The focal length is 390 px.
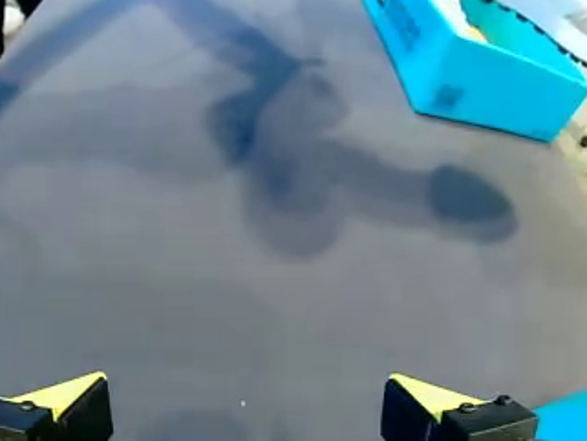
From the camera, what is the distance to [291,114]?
467 millimetres

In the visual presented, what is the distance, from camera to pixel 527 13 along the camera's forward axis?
0.716 ft

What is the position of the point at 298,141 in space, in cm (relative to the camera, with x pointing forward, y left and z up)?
(44.4, -0.7, 9.2)

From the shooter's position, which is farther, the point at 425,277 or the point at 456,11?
the point at 456,11

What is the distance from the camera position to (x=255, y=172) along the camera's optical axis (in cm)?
40.9

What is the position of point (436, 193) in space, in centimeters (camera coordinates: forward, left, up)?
(44.6, -17.4, 3.4)

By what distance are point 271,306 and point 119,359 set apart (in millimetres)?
141

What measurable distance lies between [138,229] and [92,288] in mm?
72

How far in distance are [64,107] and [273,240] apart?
1.049 ft

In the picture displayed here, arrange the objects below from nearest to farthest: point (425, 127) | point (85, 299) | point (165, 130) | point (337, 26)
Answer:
point (85, 299) → point (165, 130) → point (425, 127) → point (337, 26)

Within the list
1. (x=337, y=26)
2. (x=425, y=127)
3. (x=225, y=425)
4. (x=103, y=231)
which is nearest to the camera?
(x=225, y=425)

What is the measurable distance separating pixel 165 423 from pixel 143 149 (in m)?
0.28

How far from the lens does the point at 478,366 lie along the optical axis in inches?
13.37

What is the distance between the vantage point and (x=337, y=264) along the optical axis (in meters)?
0.37

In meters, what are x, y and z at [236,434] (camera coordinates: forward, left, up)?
(0.271, 0.042, -0.170)

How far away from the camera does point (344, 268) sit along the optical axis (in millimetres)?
369

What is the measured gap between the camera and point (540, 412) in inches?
12.52

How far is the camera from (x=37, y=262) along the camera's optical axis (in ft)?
1.01

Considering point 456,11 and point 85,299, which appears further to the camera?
point 456,11

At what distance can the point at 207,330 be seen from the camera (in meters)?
0.31

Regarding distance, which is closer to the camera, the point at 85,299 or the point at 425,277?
the point at 85,299

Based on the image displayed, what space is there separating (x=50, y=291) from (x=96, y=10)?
20.72 inches

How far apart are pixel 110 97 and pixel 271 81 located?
213 mm
